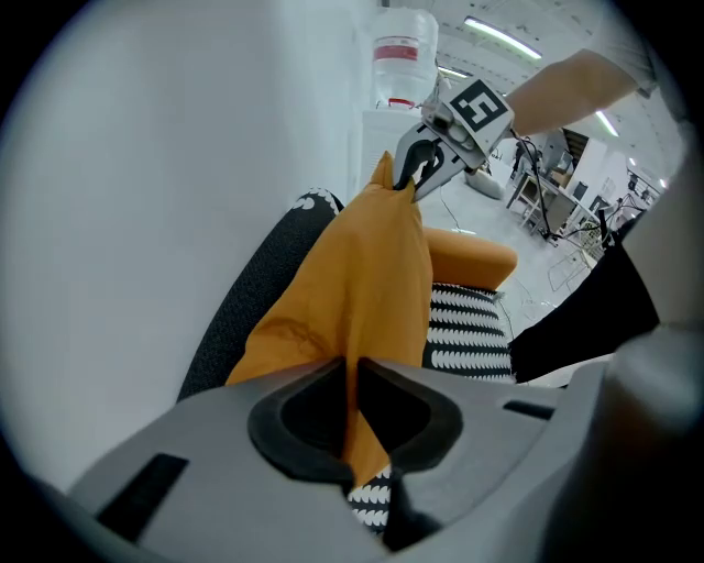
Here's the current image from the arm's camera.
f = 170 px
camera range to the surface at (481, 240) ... 436 mm
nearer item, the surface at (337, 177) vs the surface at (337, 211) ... the surface at (337, 211)
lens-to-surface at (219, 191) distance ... 147 mm
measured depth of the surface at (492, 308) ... 476 mm
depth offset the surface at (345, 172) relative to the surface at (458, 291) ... 272 mm
